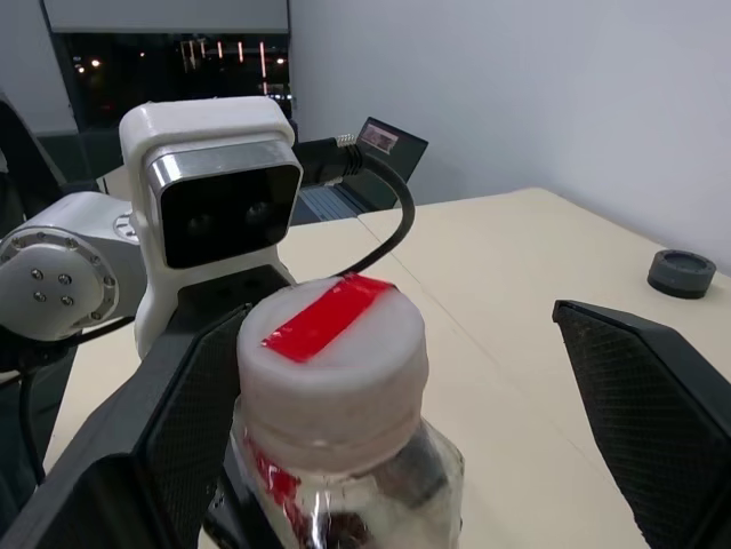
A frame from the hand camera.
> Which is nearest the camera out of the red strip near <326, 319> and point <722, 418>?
Point <722, 418>
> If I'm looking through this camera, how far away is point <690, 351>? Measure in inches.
2.8 inches
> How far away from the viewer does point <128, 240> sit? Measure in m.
0.204 metres
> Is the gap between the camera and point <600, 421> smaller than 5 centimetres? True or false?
False
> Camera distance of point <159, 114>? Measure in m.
0.119 metres
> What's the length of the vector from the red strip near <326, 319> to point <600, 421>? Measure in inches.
2.2 inches
